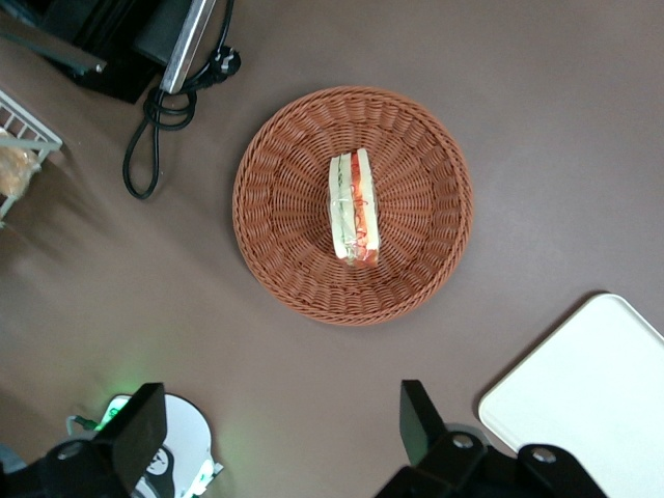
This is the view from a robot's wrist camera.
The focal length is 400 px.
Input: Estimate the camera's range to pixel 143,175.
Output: 54.8 cm.
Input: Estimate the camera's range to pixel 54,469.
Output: 9.5 cm.
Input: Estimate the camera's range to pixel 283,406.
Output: 60.8 cm.
